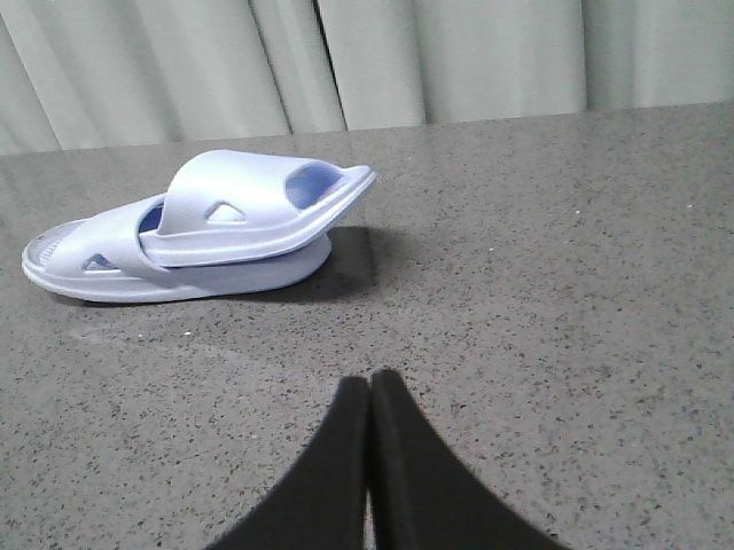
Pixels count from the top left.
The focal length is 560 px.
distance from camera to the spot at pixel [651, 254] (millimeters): 354
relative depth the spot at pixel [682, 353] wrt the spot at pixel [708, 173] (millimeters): -140
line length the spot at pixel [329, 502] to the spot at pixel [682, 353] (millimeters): 266
